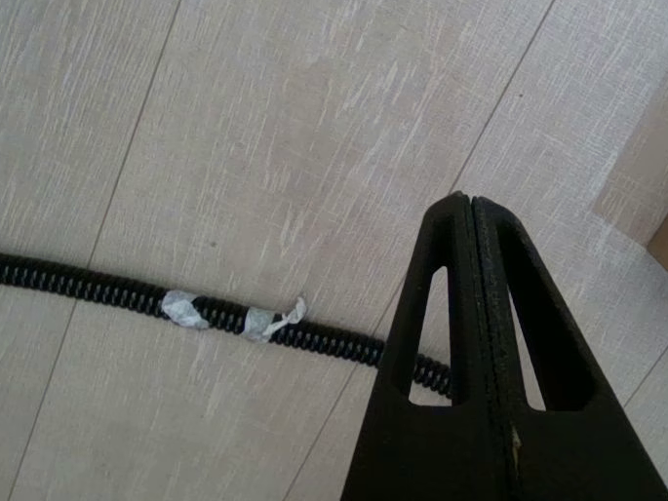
From the viewpoint of this photo, the spot at pixel 159,339 is 45.9 centimeters away.
Out of the spot at pixel 612,148 and the spot at pixel 327,453, closest to the camera is the spot at pixel 612,148.
In camera coordinates, the spot at pixel 157,370 has a depth of 46.9 centimeters.
From the look of it, the spot at pixel 632,344 is 42.3 centimeters from the camera.
Seen from the camera, the spot at pixel 544,167 lies at a depth of 38.4 centimeters.
